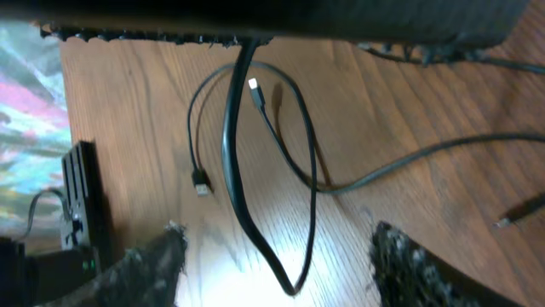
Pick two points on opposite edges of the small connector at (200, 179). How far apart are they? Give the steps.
True span: about 3.1 cm
Edge pixels: (197, 170), (205, 195)
Span in pixels = sqrt((205 - 197)^2 + (195 - 170)^2) = 26 px
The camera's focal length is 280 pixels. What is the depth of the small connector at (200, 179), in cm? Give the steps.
Distance = focal length * true span / span in pixels = 280 * 3.1 / 26 = 33.4 cm
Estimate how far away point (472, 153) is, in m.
0.202
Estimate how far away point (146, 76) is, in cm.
42.5
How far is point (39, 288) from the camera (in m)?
0.318
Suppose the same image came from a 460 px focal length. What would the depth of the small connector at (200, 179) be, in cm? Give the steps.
Distance = focal length * true span / span in pixels = 460 * 3.1 / 26 = 54.8 cm
